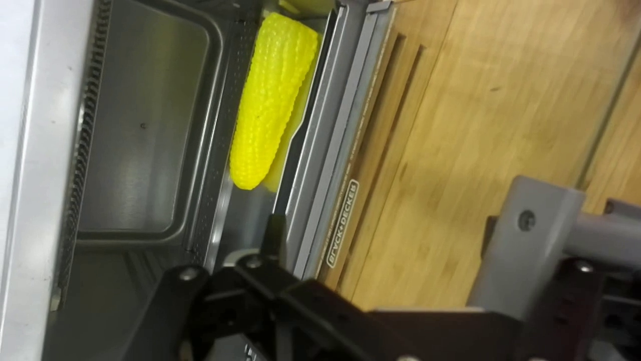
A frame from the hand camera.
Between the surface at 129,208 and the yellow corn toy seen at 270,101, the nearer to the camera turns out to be the yellow corn toy seen at 270,101.
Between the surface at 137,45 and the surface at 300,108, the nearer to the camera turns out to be the surface at 300,108.
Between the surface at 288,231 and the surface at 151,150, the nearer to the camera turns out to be the surface at 288,231.
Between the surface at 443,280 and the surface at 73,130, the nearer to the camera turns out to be the surface at 73,130.
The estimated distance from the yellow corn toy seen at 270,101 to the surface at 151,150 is 21.8 centimeters.
